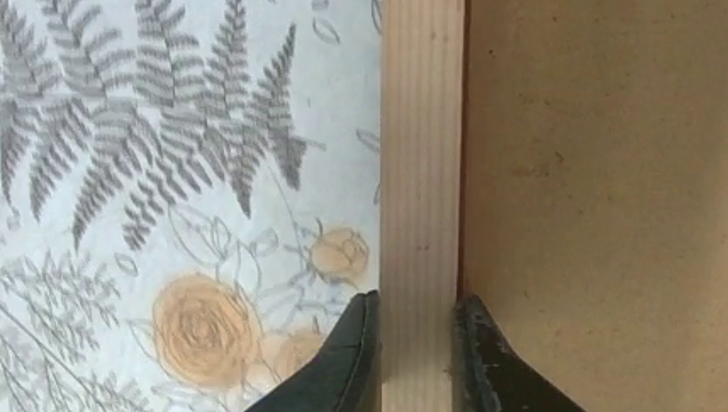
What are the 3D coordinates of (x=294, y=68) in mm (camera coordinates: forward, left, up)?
(227, 21, 42)

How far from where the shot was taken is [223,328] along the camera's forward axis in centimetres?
24.9

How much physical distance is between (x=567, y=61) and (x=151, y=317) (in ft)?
0.57

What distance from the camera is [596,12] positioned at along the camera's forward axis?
14.3 cm

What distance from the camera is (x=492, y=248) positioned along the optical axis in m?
0.15

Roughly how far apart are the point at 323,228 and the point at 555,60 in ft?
0.35

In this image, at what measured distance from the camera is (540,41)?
14.6 cm

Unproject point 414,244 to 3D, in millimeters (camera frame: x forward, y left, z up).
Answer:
(140, -10, -8)

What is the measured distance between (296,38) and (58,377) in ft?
0.50

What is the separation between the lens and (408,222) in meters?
0.14

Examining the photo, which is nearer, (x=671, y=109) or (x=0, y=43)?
(x=671, y=109)

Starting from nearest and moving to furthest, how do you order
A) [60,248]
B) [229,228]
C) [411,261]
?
[411,261]
[229,228]
[60,248]

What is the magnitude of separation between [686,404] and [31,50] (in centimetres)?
22.8

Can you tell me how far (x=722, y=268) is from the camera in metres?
0.14

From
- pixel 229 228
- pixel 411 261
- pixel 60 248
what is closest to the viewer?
pixel 411 261

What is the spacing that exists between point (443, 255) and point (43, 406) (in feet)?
0.66

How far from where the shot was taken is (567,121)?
5.74 inches

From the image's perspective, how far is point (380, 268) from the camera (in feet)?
0.47

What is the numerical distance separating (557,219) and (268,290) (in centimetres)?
11.9

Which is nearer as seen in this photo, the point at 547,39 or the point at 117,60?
the point at 547,39

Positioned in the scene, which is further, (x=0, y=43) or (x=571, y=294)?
(x=0, y=43)

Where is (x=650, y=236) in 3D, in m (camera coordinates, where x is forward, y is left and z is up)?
(0.144, -0.058, -0.006)

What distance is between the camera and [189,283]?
9.85 inches
